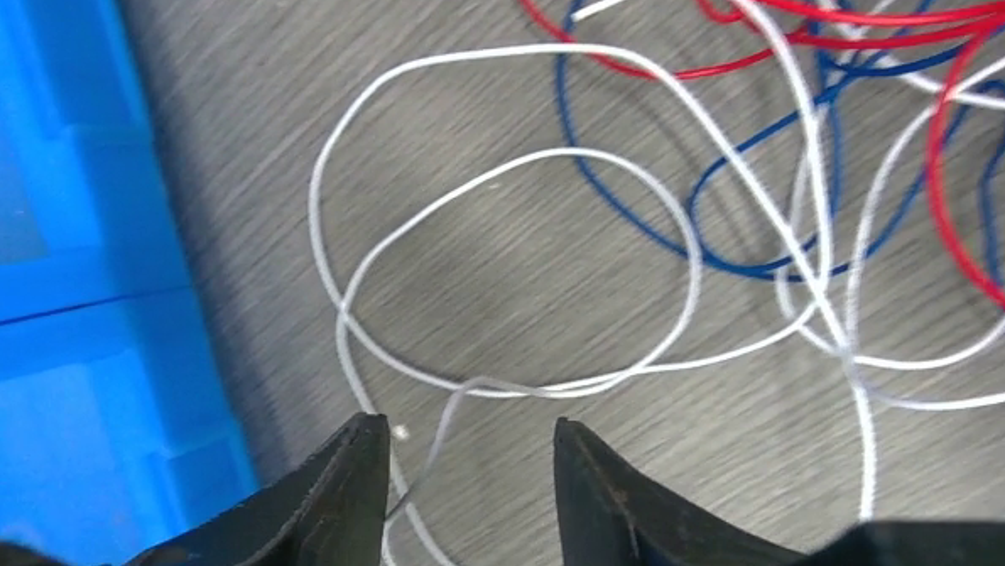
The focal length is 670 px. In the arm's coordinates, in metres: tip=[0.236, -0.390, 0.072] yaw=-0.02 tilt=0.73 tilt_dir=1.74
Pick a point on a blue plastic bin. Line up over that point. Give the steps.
Blue plastic bin: at (95, 443)
Spot straight below the gripper: (501, 381)
Offset right in the picture: about -0.141 m
Offset up in the picture: about -0.027 m
Picture right, in the arm's axes = (cos(yaw), sin(yaw)) = (cos(-0.02), sin(-0.02)) = (1.000, -0.020)
Picture up, in the arm's axes = (-sin(yaw), cos(yaw)) = (0.020, 1.000)
Move = offset right * picture right + offset up * picture up = -0.141 * (1.000, -0.020) + (-0.027) * (0.020, 1.000) = (-0.142, -0.024) m
New position = tip + move = (0.236, -0.390) + (-0.142, -0.024) = (0.094, -0.414) m
Length of the move = sqrt((-0.142)^2 + (-0.024)^2) = 0.144 m
Lined up to begin with (within 0.02 m)? 0.144 >= 0.02, so no
